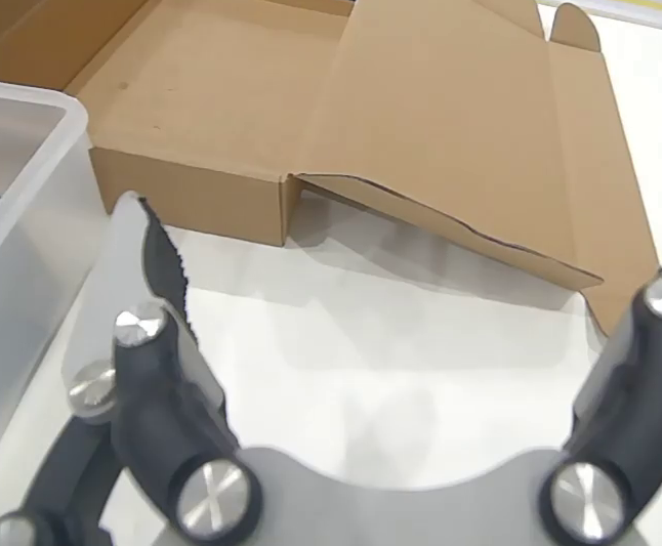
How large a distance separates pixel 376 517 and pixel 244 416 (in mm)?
222

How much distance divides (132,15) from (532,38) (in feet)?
1.285

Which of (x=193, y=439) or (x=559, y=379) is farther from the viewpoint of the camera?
(x=559, y=379)

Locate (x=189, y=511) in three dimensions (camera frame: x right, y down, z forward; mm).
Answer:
(-16, 28, 66)

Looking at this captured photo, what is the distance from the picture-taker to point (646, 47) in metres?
0.475

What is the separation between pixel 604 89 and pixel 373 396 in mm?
369

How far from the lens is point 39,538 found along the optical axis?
3.03 inches

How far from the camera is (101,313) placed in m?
0.097

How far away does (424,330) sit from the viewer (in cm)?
30.2

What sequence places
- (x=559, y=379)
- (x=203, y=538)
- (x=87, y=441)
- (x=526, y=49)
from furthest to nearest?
(x=526, y=49), (x=559, y=379), (x=87, y=441), (x=203, y=538)

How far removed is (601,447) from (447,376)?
227 millimetres

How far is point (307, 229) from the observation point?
33.5 cm

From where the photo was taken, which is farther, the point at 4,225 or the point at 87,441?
the point at 4,225

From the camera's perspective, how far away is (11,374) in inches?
10.86

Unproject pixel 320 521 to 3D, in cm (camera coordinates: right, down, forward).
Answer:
(-0.1, 2.9, 6.6)

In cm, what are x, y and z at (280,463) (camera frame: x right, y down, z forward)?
(-0.6, 2.4, 7.1)

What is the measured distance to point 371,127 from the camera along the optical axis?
30.7 centimetres

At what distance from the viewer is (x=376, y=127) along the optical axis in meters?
0.308

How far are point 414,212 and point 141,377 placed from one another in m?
0.194

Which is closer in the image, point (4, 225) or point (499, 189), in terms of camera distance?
point (4, 225)

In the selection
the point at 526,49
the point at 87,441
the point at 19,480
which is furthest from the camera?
the point at 526,49

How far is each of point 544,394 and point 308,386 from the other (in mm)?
133

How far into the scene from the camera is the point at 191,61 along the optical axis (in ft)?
1.361
